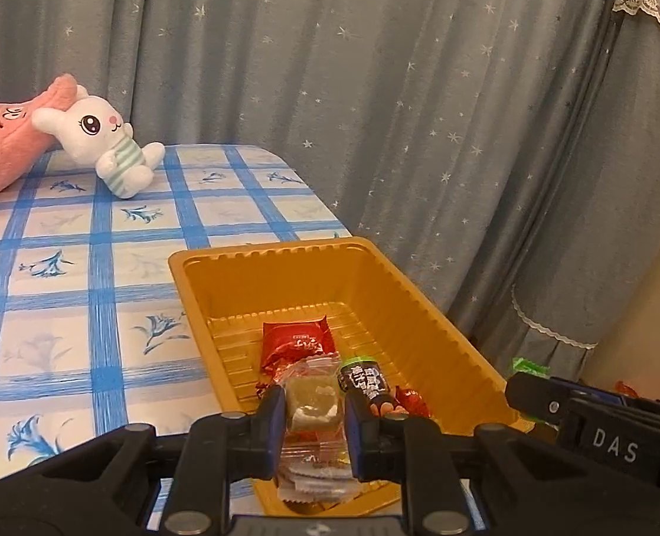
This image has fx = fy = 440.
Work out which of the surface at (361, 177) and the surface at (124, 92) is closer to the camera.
The surface at (124, 92).
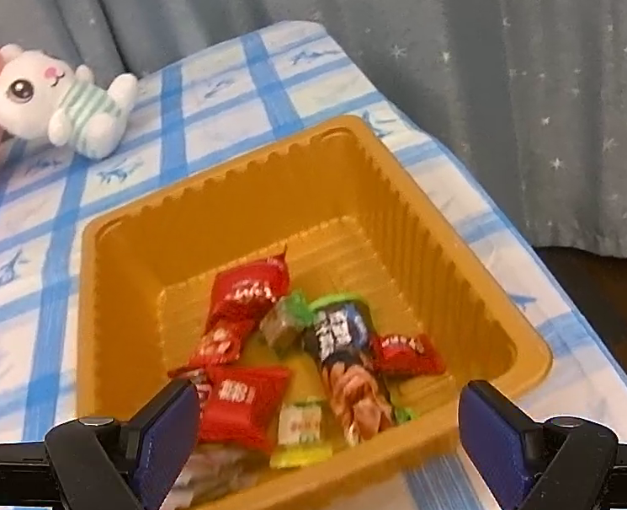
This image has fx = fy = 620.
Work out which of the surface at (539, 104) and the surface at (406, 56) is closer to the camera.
The surface at (406, 56).
